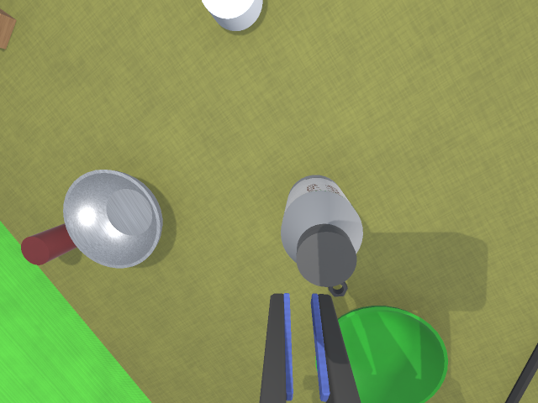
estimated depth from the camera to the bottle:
0.140 metres.
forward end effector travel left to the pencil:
0.041 metres.
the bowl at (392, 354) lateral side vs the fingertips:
Right.
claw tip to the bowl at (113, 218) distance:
0.243 metres.
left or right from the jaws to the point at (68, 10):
Left.
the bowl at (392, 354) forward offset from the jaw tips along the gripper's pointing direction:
0.058 metres.
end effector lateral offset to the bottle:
Right: 0.013 metres.
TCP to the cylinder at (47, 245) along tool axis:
0.102 metres.
